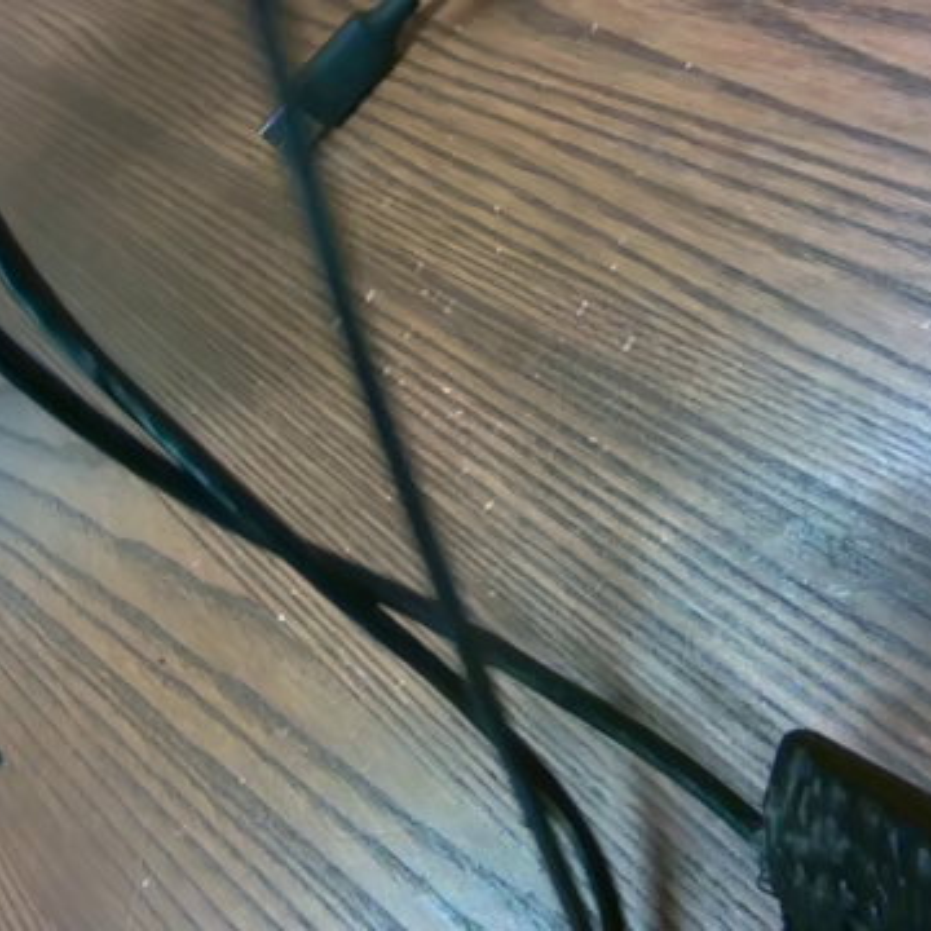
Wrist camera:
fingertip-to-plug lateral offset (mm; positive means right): -9
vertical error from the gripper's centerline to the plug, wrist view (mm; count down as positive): -71
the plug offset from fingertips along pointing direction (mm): 161
